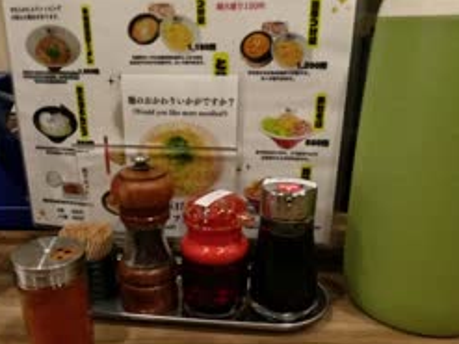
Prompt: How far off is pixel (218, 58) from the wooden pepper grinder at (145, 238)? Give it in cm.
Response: approximately 17.5 cm

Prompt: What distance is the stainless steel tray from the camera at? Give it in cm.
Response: approximately 45.1 cm

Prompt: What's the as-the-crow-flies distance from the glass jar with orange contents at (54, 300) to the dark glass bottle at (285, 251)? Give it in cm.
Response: approximately 18.5 cm

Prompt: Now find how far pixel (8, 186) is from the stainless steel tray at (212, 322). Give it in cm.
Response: approximately 31.0 cm

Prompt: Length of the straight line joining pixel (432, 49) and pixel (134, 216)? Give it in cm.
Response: approximately 25.3 cm

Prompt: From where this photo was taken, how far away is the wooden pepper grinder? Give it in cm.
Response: approximately 45.5 cm

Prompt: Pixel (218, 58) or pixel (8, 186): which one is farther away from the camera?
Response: pixel (8, 186)

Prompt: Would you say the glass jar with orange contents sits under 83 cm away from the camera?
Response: yep

